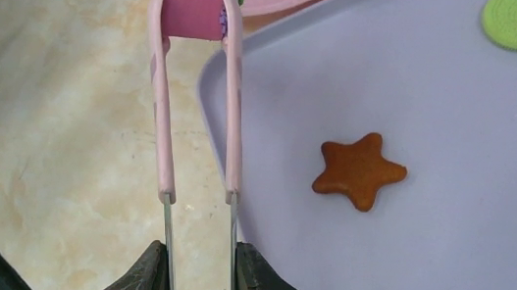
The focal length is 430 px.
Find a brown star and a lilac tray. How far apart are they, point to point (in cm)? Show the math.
Brown star: at (360, 171), depth ≈ 24.0 cm
Lilac tray: at (493, 240), depth ≈ 21.9 cm
Gap in the image plane ≈ 7.3 cm
Depth gap = 24.0 - 21.9 = 2.1 cm
Distance = √(gap in the image plane² + depth gap²) = √(7.3² + 2.1²) = 7.6 cm
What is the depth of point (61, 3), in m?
0.377
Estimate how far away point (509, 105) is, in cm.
23.6
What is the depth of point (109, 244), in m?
0.291
